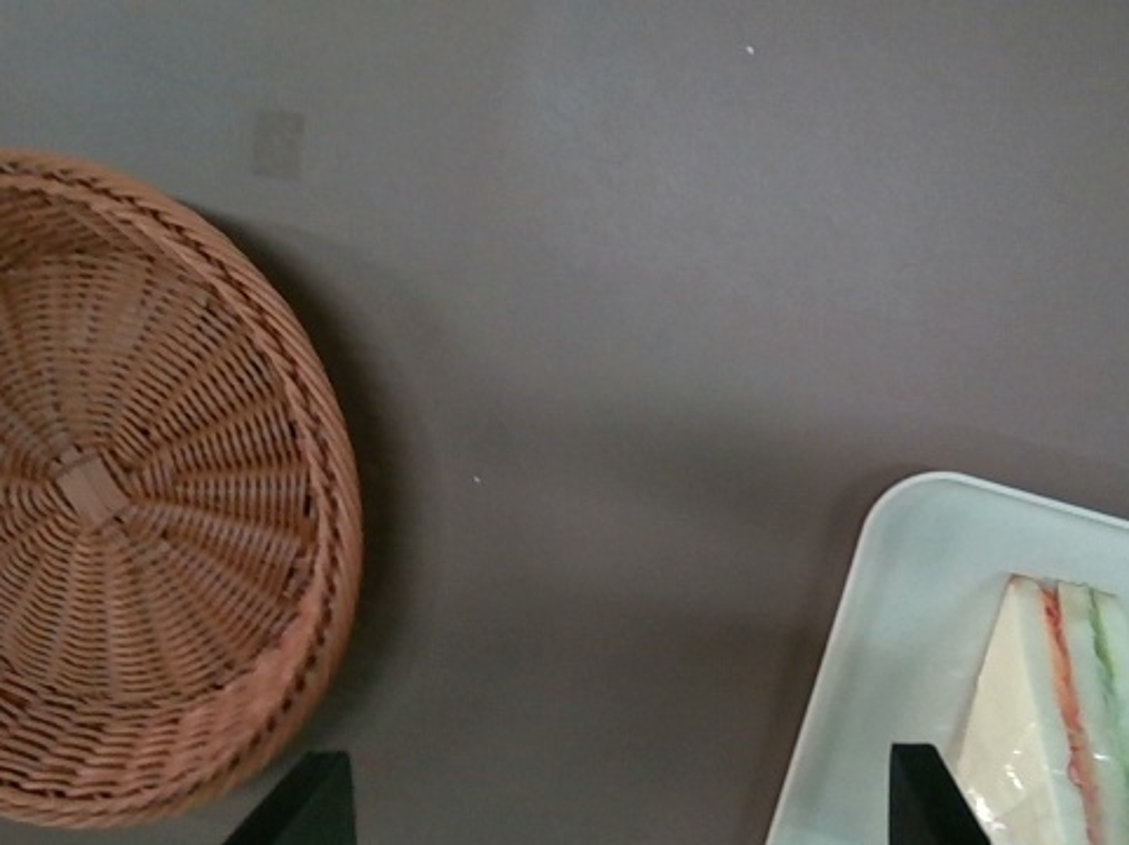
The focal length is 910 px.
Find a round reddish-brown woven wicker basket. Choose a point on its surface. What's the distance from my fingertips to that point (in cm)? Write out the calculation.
Where the fingertips would meet: at (615, 718), depth ≈ 16.3 cm
Round reddish-brown woven wicker basket: at (146, 519), depth ≈ 42.5 cm
Forward = object depth − fingertip depth = 42.5 − 16.3 = 26.2 cm
Right of the fingertips ≈ -24.0 cm
Down from the fingertips ≈ -0.9 cm
Straight-line distance = √(forward² + right² + down²) = √(26.2² + (-24.0)² + (-0.9)²) = 35.5 cm
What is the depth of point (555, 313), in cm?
40.2
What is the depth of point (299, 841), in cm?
12.4
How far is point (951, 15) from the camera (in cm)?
36.6
